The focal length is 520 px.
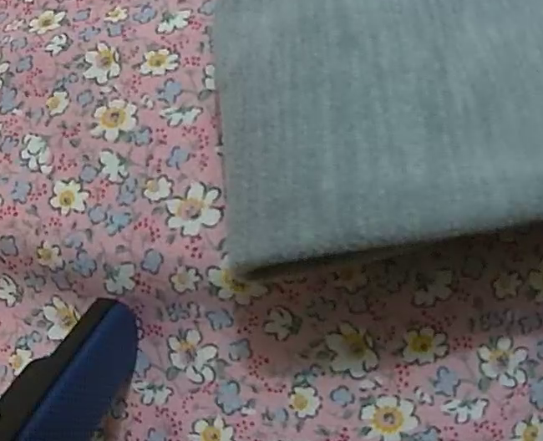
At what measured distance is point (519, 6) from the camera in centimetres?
9.1

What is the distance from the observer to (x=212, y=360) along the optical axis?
0.342ft

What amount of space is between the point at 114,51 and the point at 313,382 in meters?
0.094

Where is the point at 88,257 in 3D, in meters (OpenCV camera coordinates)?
(-0.041, 0.009, 0.110)

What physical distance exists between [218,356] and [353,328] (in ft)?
0.094

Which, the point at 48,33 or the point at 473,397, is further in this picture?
the point at 48,33

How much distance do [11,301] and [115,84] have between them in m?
0.059

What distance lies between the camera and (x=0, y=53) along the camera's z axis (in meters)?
0.128

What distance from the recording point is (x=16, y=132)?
0.120 meters

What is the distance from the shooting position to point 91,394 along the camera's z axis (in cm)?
8.9

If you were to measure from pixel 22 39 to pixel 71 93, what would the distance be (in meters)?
0.030

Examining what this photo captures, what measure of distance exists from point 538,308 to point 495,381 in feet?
0.061

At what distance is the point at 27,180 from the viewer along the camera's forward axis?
0.381 feet

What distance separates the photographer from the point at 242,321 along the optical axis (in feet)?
0.347

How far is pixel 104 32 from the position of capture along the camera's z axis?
12.7cm

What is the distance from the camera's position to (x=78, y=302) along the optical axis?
109 millimetres

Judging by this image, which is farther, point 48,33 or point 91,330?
point 48,33

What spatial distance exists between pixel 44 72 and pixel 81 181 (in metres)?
0.036

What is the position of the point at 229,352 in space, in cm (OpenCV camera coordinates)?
(-0.9, 2.8, 10.4)

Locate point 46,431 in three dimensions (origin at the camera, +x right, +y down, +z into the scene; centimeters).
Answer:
(-3.8, 3.5, 7.4)
